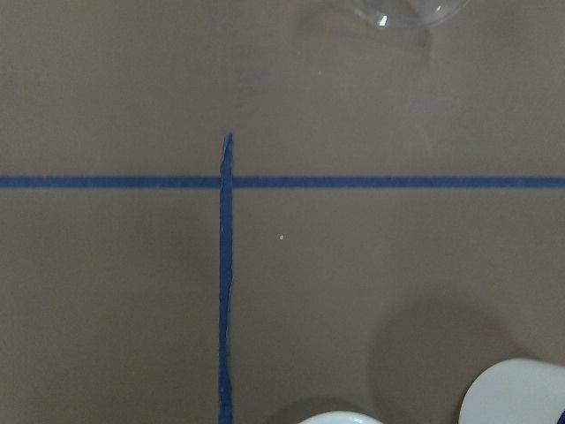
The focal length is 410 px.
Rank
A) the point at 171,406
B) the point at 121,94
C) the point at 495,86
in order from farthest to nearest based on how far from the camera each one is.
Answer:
the point at 495,86 → the point at 121,94 → the point at 171,406

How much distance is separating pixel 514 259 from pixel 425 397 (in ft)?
0.41

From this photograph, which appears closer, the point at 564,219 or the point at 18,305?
the point at 18,305

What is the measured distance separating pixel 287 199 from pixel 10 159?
208mm

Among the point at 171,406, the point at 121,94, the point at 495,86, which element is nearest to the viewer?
the point at 171,406

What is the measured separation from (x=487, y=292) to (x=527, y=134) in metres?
0.13

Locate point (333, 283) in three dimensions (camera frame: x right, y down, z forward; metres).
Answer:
(0.037, 0.051, 0.300)

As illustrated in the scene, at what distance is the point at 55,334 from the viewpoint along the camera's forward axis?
28.3 centimetres

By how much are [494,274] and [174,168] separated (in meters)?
0.26

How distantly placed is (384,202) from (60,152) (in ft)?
0.81

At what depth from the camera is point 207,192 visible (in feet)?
1.01

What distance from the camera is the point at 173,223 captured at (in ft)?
0.99

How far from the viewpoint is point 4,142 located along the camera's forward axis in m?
0.31

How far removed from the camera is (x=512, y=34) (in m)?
0.35

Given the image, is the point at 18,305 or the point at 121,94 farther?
the point at 121,94

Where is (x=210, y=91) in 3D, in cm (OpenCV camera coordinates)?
(-5.7, -9.7, 32.3)

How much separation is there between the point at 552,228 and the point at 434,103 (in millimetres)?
134

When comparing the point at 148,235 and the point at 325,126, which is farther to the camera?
the point at 325,126

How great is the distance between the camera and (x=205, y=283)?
29.5cm

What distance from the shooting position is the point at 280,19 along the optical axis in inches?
13.38

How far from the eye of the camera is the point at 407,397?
0.29 meters

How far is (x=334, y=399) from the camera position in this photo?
28.5 cm

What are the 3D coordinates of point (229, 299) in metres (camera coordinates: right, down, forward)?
(-0.038, 0.062, 0.294)
